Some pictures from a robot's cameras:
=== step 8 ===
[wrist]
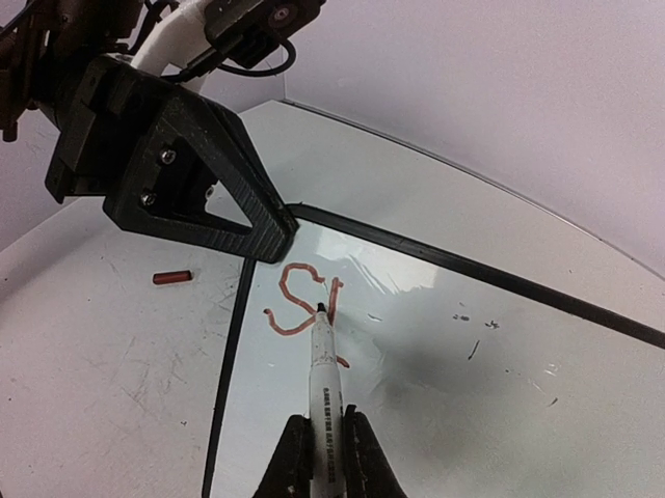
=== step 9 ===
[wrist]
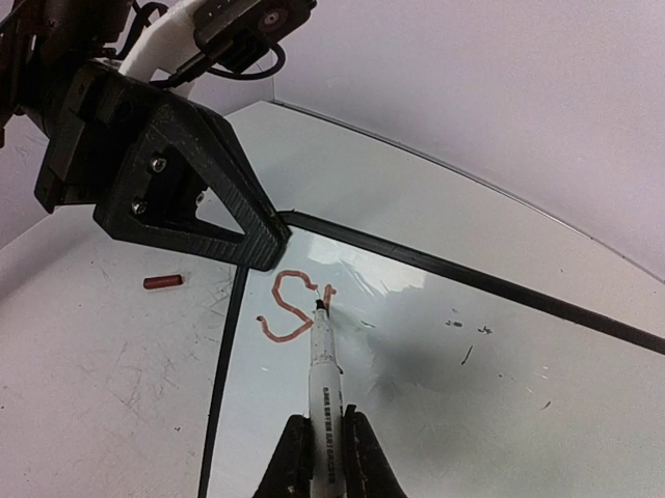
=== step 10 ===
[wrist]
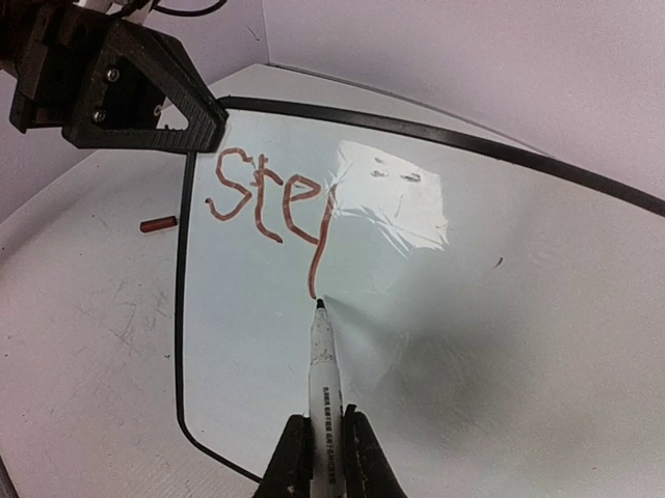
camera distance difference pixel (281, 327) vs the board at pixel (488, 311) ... 0.031 m
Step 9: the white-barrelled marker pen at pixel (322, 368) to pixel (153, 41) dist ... 0.144 m
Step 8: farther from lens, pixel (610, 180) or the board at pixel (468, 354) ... Pixel (610, 180)
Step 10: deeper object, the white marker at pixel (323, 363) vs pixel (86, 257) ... Pixel (86, 257)
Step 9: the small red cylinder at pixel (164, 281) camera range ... 0.350 m
